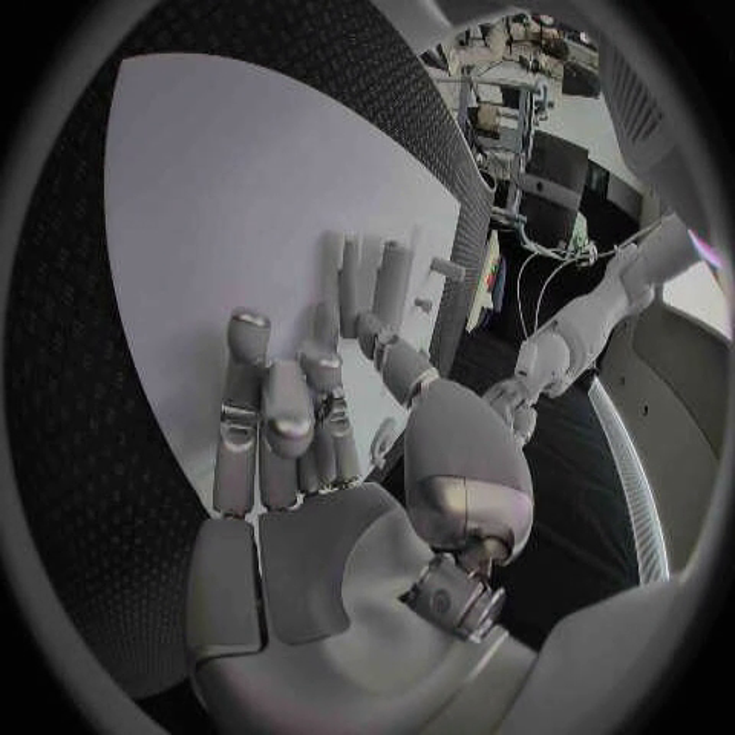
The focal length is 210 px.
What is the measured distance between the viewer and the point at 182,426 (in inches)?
3.18

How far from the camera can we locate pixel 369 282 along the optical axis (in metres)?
0.162

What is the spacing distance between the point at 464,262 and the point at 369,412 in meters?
0.355

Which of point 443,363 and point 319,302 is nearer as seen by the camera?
point 319,302

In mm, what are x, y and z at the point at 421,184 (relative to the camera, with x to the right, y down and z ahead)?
(60, -147, 171)

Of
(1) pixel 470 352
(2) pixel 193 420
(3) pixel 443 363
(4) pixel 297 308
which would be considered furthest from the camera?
(1) pixel 470 352

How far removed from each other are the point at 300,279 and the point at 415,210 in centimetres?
13.8

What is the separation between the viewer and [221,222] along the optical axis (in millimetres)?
68

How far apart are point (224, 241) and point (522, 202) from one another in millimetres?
1392

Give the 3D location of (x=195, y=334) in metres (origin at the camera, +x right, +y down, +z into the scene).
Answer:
(-0.078, -0.012, 0.075)

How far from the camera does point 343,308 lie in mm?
134

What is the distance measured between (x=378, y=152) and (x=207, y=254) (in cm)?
12.6

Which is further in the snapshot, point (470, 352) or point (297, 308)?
point (470, 352)

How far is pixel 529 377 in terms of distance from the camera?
30.6 centimetres

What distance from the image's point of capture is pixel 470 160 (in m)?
0.263

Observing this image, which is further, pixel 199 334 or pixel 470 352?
pixel 470 352

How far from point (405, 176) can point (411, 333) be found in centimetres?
15.3

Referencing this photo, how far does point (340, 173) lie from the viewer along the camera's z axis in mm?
104

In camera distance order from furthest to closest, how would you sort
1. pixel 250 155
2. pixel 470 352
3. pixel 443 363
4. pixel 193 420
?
pixel 470 352, pixel 443 363, pixel 193 420, pixel 250 155

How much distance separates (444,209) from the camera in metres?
0.229

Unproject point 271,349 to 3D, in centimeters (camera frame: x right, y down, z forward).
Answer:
(-5.4, -0.7, 11.3)

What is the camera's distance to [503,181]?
1356 millimetres

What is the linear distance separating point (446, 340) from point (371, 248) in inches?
15.64
